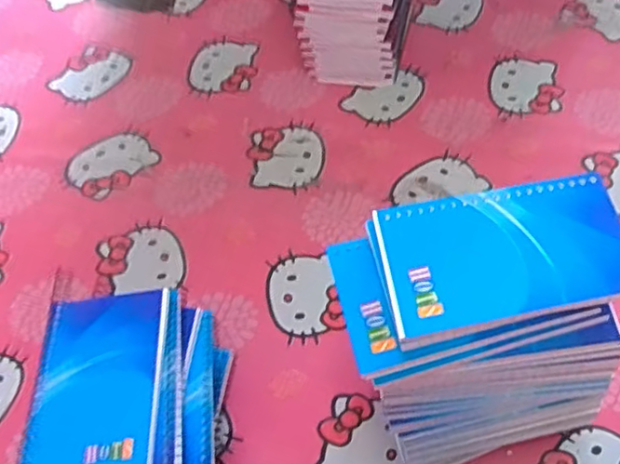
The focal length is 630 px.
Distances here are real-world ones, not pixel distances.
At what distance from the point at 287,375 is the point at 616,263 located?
27.6 centimetres

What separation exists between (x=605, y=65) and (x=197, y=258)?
452 mm

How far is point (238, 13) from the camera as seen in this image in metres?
0.787

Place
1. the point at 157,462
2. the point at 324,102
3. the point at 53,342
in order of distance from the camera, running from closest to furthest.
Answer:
1. the point at 157,462
2. the point at 53,342
3. the point at 324,102

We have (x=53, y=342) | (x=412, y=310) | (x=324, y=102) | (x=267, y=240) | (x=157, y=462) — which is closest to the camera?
(x=412, y=310)

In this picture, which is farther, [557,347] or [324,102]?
[324,102]

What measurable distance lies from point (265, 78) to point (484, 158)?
258mm

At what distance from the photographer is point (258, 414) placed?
0.486 m

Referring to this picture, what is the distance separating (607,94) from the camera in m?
0.614

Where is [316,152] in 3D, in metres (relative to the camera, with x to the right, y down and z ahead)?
(0.009, -0.076, 0.635)

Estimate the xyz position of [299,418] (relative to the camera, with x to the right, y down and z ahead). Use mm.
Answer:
(-8, 143, 476)

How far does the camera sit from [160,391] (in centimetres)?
42.7

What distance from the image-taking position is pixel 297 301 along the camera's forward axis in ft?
1.763

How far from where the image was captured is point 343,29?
63.6cm

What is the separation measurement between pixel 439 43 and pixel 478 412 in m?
0.463

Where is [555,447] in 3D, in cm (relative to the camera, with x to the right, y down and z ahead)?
(17.6, 15.5, 42.4)

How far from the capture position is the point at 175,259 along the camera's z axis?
58.7 cm

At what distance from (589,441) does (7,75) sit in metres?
0.705

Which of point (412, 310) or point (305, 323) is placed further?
point (305, 323)

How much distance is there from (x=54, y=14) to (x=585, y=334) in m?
0.744

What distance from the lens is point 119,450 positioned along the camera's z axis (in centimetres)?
40.9

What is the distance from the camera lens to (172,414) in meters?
0.420
